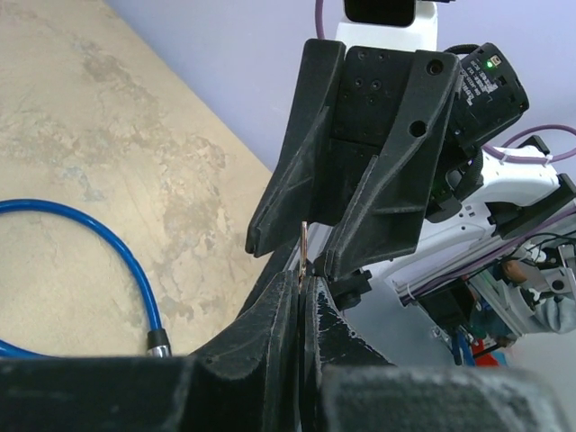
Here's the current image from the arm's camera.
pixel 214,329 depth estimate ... 52.1 cm.
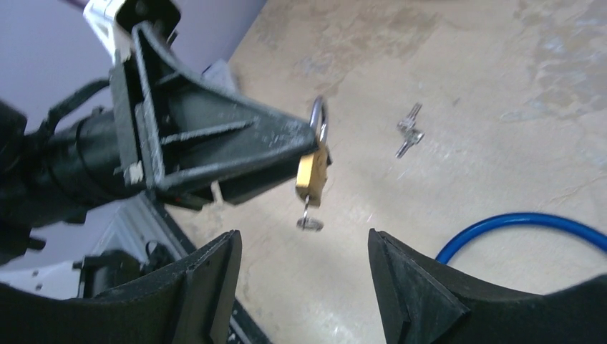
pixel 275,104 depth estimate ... 53.2 cm.
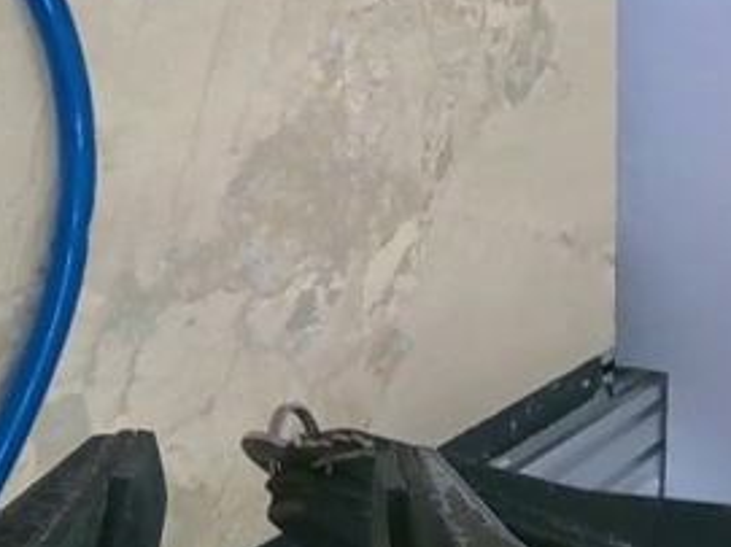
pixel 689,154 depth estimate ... 71.7 cm.
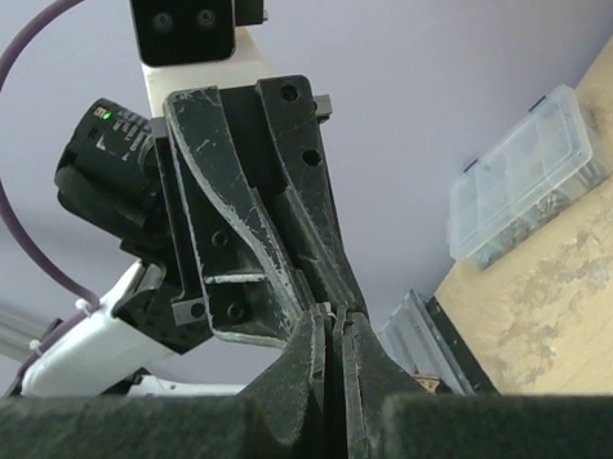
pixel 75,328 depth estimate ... 44.5 cm.
